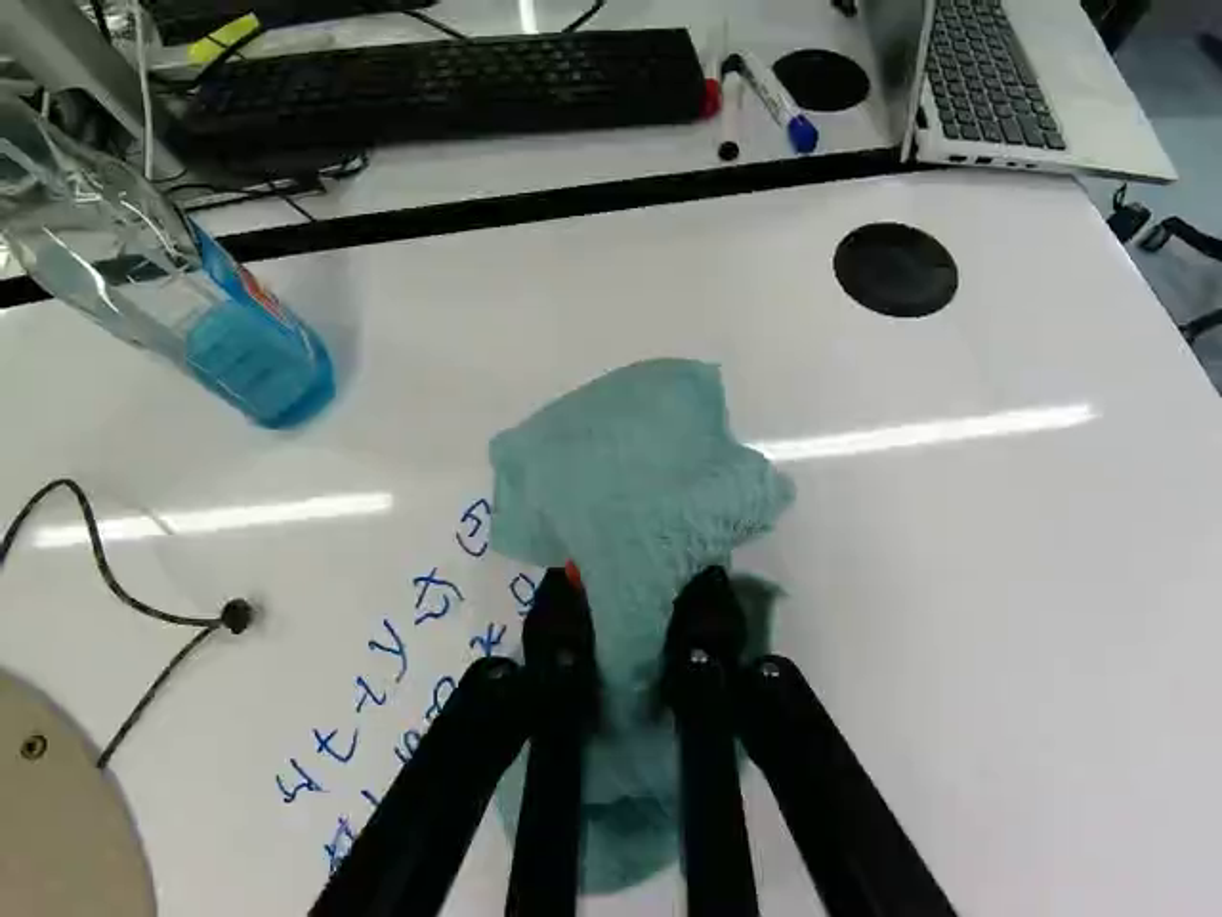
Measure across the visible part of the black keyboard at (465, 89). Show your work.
Physical size ≈ 42.9 cm
Endpoints: (185, 112), (701, 70)
Apparent size = √((701 - 185)² + (112 - 70)²) = 518 px
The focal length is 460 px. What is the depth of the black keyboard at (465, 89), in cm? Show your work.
Depth = focal length · physical size / apparent size = 460 · 42.9 / 518 = 38.1 cm
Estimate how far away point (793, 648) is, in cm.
25.2
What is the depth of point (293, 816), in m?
0.226
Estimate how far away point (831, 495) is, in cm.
28.2
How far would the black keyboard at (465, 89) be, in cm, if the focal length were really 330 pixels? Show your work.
Depth = focal length · physical size / apparent size = 330 · 42.9 / 518 = 27.3 cm
